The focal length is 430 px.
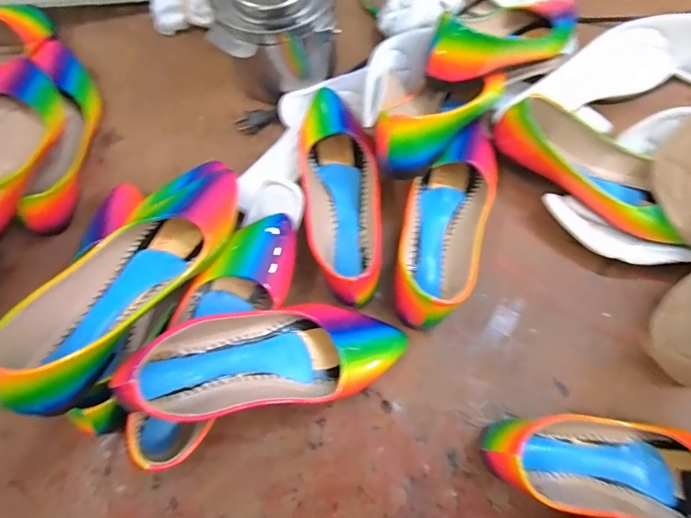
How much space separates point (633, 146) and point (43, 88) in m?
0.658

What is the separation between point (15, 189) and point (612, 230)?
1.938 ft

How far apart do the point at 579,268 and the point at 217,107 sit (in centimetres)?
46.4

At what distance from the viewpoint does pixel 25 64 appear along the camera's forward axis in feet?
1.591

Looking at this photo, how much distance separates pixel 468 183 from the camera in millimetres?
490

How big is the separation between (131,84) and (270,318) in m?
0.377

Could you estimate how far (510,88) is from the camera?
0.516 metres

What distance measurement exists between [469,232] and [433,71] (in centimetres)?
17.6

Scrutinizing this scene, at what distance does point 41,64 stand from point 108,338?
0.403m

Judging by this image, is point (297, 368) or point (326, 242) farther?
point (326, 242)

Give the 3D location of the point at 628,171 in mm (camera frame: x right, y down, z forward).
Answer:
(302, -94, 456)

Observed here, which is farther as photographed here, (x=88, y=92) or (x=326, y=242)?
(x=88, y=92)

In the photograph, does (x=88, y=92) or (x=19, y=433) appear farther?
(x=88, y=92)

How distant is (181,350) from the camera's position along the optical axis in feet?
1.197

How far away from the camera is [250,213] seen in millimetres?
445

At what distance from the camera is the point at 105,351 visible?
1.037 ft

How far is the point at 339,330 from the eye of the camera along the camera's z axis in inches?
15.92

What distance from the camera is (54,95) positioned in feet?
1.616

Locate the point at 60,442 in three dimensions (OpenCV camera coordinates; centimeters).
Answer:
(-27.6, 17.8, 41.4)

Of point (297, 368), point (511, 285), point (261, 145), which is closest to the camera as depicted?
point (297, 368)

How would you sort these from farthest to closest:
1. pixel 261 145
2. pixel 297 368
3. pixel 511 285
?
pixel 261 145
pixel 511 285
pixel 297 368

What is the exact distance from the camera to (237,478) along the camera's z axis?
39.1cm

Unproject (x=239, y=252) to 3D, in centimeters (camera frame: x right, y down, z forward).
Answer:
(-10.1, -0.6, 40.7)
